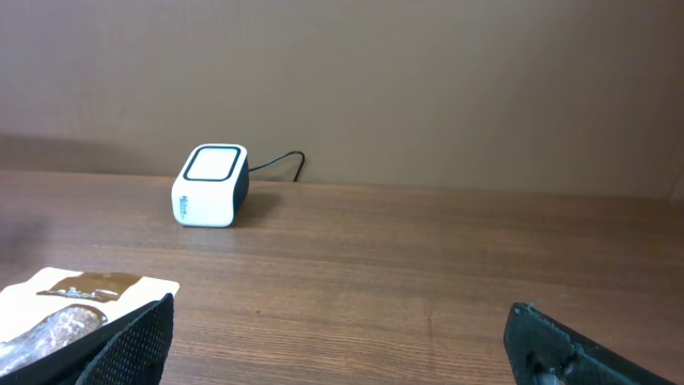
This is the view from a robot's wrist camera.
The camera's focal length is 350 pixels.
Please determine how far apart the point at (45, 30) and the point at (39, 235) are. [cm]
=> Just about 35.5cm.
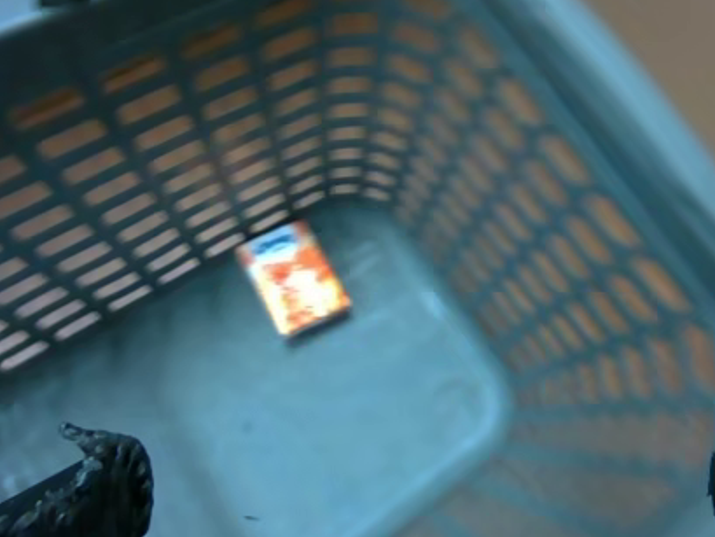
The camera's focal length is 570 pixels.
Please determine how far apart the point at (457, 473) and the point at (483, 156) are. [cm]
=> Just about 22.5cm.
